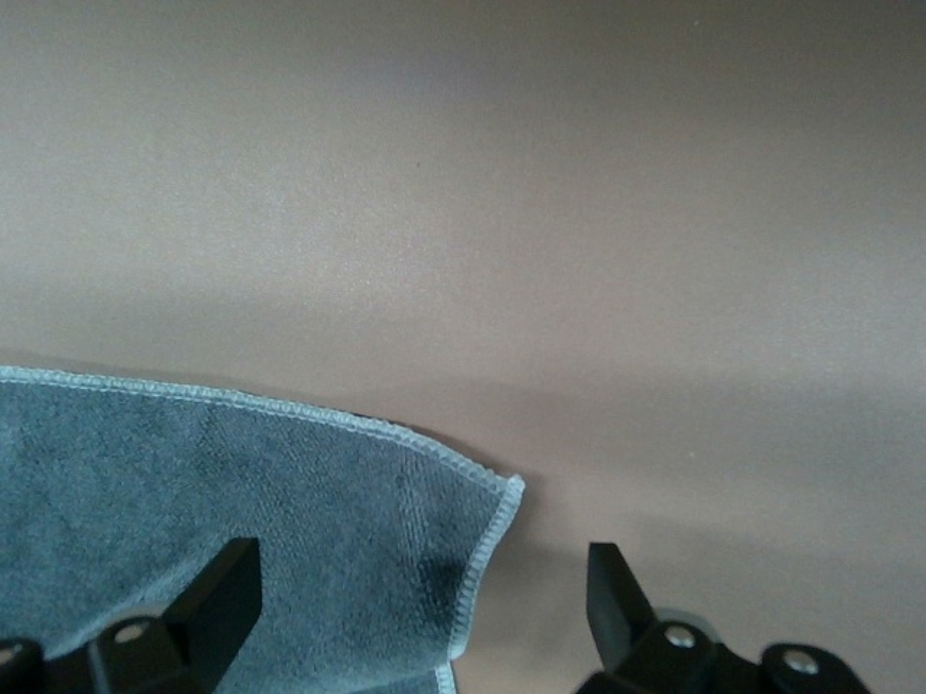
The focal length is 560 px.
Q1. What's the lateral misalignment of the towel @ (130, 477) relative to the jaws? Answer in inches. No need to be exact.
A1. About 5 inches to the left.

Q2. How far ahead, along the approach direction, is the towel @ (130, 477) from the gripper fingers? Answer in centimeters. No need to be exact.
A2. The towel @ (130, 477): 5 centimeters.

